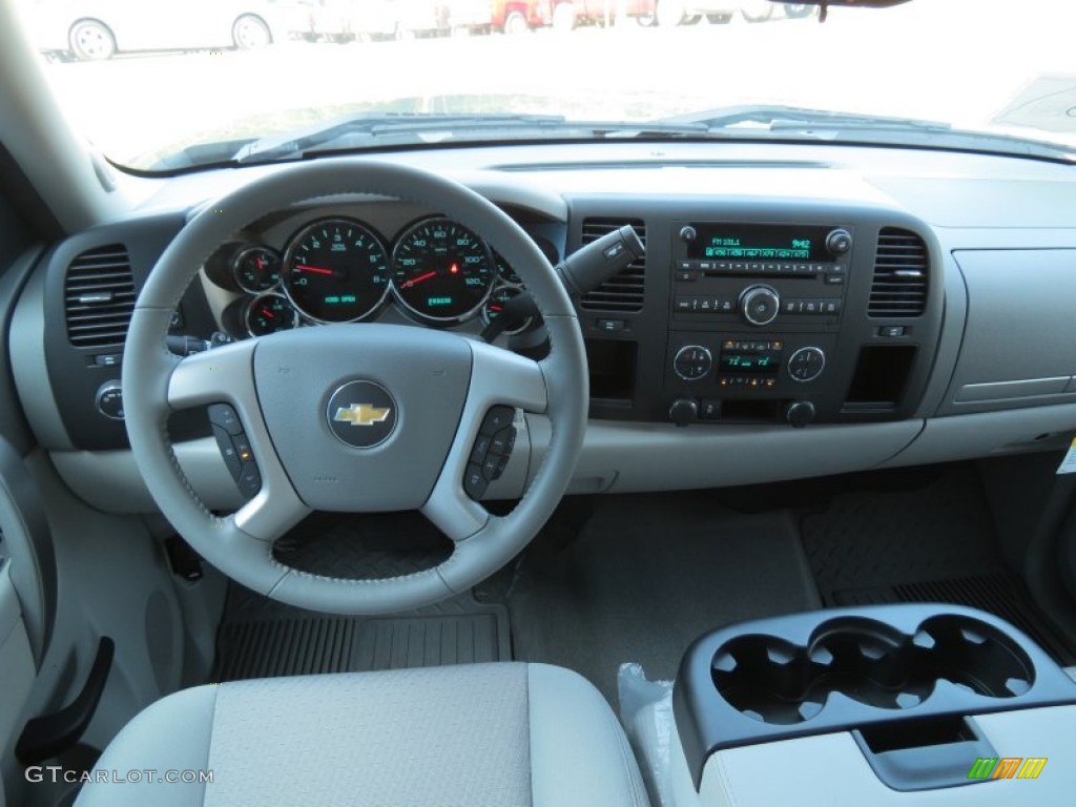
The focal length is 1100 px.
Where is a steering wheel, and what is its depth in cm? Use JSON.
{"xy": [323, 388], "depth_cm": 94.7}
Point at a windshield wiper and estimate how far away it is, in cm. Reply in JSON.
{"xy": [445, 131], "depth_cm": 135.3}
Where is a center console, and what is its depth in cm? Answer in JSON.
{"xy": [767, 316], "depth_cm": 118.5}
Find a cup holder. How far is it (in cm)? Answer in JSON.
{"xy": [867, 666], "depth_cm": 101.7}
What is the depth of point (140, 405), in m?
0.92
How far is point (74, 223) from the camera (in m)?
1.16
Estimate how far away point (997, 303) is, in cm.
125.9
